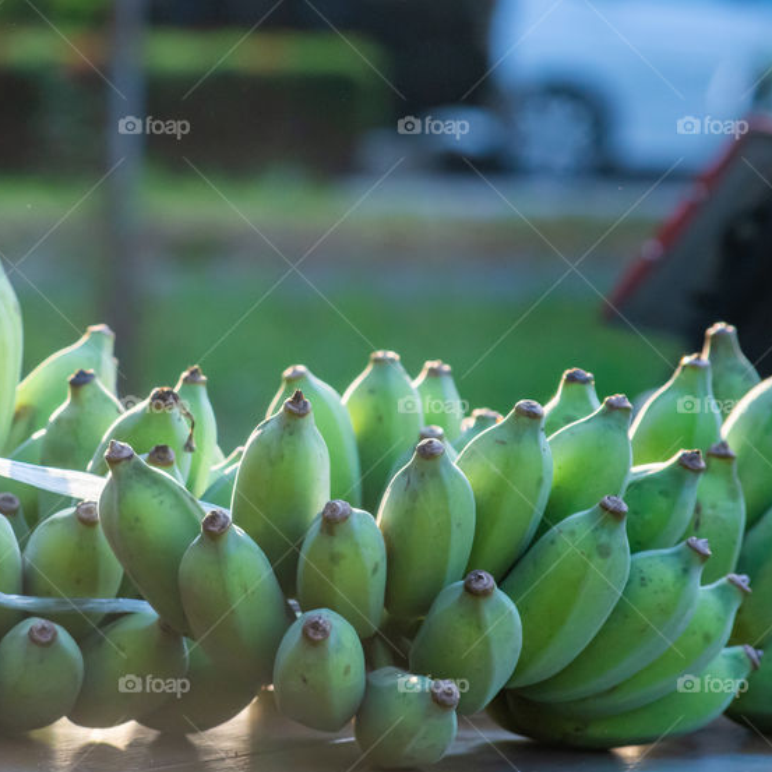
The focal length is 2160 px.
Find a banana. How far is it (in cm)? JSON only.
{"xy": [645, 716], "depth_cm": 97.3}
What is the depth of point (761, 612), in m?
1.011
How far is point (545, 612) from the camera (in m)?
0.929
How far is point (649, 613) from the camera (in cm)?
93.2
